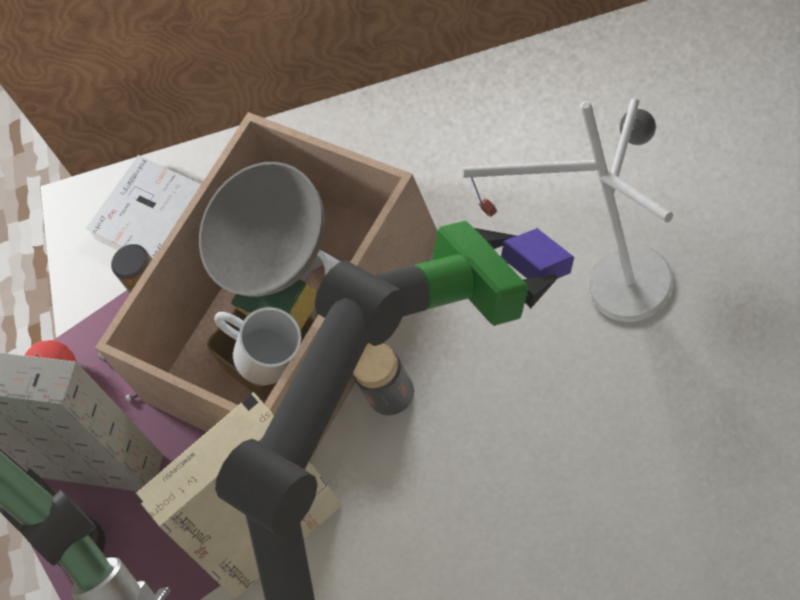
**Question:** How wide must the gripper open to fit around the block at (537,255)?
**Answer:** 7 centimetres

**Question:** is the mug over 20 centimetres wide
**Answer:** nope

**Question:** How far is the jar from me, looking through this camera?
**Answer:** 213 centimetres

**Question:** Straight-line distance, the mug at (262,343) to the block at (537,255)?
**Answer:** 45 centimetres

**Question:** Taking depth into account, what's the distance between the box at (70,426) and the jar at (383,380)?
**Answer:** 39 centimetres

